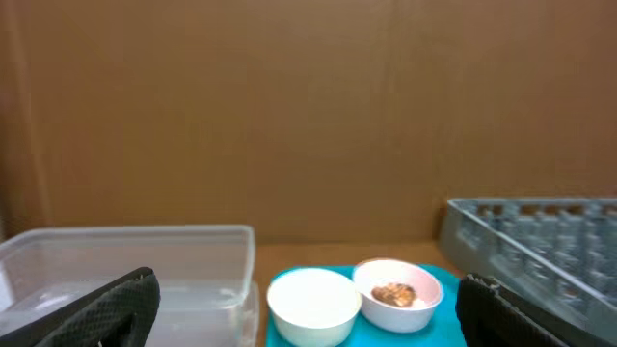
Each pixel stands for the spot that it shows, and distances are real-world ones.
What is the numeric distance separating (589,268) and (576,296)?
10.44 inches

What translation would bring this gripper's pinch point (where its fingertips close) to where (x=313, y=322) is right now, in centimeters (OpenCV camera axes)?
(0.7, 15.9, 31.1)

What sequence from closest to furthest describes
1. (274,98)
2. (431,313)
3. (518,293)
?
(431,313)
(518,293)
(274,98)

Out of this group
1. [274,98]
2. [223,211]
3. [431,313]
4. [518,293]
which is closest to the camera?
[431,313]

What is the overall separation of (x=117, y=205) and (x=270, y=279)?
344mm

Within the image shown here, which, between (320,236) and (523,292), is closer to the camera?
(523,292)

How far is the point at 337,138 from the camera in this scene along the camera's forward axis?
0.60 meters

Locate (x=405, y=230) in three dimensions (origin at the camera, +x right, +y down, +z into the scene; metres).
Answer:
(0.206, 0.121, 0.671)

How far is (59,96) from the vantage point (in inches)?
21.77

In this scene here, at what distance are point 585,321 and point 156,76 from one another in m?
0.70

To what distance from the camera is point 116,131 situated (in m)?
0.57

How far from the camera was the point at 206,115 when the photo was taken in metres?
0.58

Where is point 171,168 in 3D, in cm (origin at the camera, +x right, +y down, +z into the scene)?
(-26.5, -1.2, 59.9)

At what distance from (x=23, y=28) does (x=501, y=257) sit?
0.86 m

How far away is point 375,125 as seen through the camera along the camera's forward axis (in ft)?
1.98

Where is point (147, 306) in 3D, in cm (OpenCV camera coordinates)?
(-4.6, 3.8, 8.9)

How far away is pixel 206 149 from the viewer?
594 mm

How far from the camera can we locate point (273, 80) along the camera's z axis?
0.57 metres

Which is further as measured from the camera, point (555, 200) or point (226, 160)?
point (555, 200)

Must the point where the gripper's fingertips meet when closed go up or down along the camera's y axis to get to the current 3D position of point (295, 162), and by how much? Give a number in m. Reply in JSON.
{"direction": "up", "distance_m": 0.057}

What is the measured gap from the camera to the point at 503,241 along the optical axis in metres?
0.47

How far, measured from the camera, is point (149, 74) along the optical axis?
55.2 cm

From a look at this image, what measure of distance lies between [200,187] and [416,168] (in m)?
0.43

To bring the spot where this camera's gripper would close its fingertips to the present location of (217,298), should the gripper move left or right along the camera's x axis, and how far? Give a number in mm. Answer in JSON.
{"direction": "left", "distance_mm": 133}

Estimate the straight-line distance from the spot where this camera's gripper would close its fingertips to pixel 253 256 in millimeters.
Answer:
306

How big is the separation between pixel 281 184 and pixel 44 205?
0.46 m

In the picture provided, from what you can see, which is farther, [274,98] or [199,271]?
[274,98]
